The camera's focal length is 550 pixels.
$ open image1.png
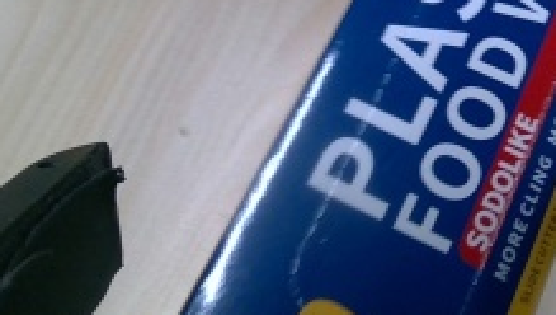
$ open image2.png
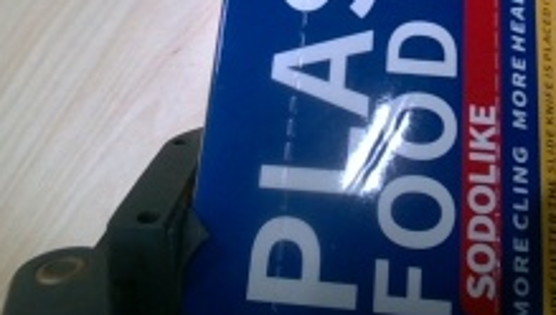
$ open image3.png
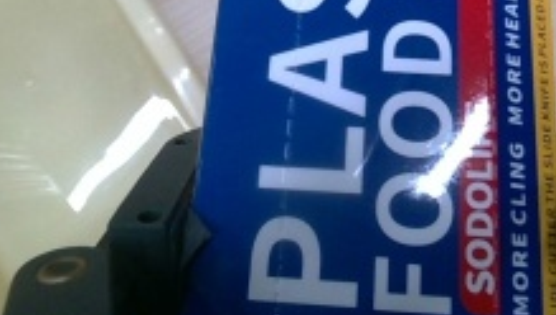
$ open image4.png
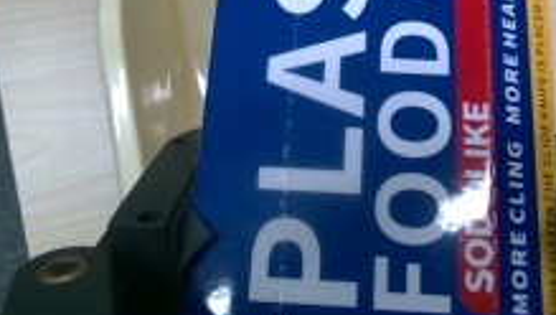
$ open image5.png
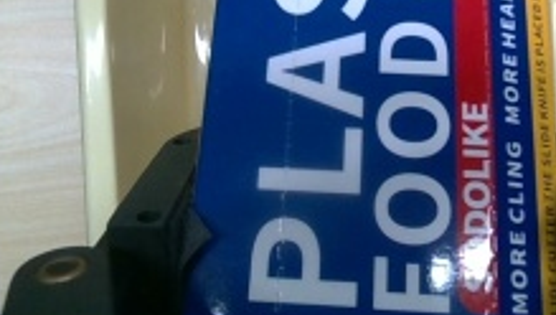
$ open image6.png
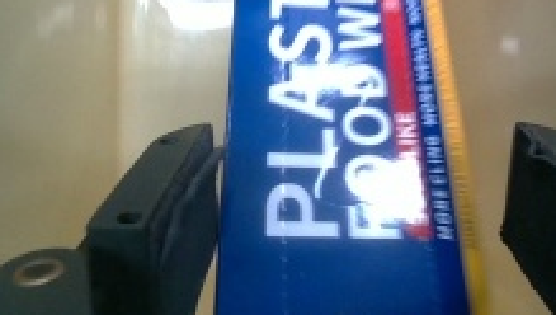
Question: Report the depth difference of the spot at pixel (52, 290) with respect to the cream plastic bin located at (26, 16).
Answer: -9.0 cm

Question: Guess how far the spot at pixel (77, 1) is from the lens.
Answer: 19.9 cm

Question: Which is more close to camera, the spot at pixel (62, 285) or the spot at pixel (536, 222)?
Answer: the spot at pixel (62, 285)

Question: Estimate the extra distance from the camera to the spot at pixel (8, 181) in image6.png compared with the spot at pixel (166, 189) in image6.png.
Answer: 6.9 cm

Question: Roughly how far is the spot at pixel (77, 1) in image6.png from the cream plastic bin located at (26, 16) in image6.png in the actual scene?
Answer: 4.7 cm

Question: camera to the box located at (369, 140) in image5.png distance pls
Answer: 8.3 cm

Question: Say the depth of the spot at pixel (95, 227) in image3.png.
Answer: 33.2 cm

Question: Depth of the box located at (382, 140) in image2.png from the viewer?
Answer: 8.2 cm

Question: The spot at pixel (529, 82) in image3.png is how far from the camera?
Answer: 8.3 cm

